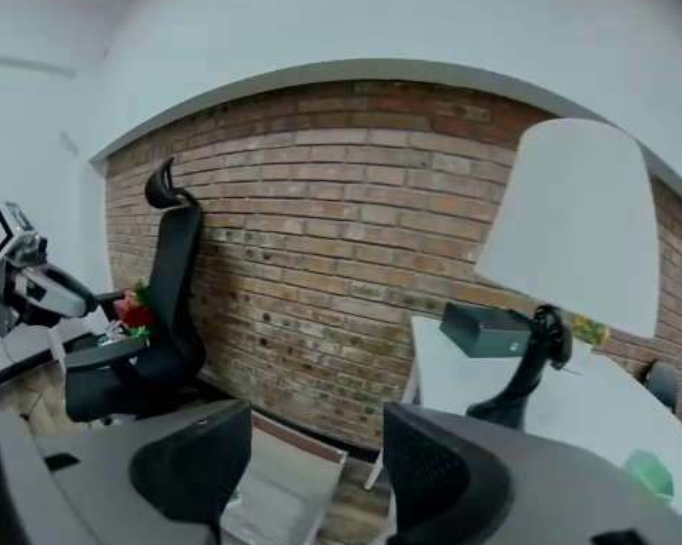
Report the depth value at the point at (206, 387).
Options: 49cm | 193cm | 97cm | 25cm
Answer: 97cm
Say the depth of the point at (151, 347).
Options: 104cm | 44cm | 68cm
Answer: 68cm
What's the depth of the point at (444, 273) in this frame?
Options: 129cm | 62cm
Answer: 62cm
